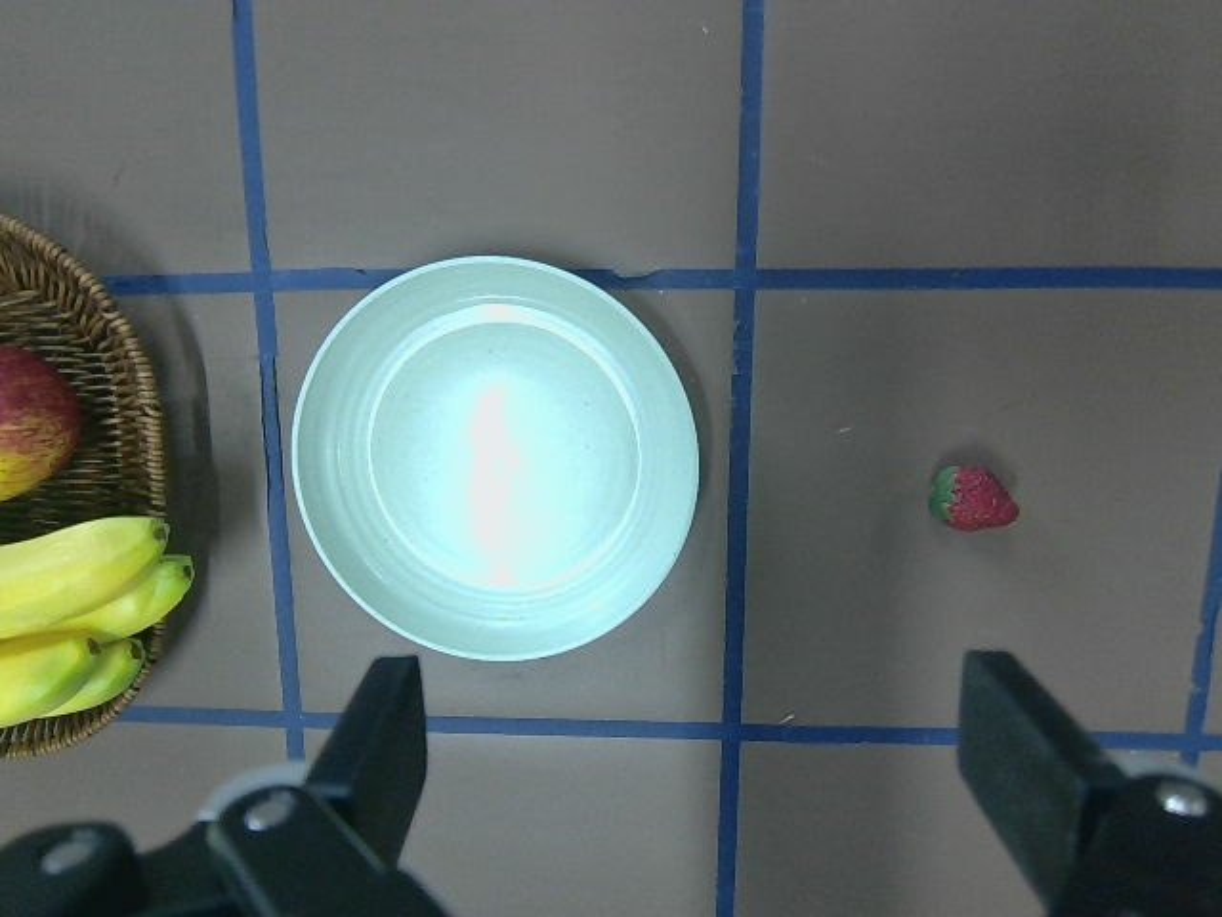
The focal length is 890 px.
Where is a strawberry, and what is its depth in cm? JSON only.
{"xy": [969, 497], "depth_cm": 41.4}
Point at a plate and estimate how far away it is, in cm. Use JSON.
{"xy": [499, 463], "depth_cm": 44.4}
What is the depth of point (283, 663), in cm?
47.8
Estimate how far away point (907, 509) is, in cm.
44.2
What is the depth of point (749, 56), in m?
0.41
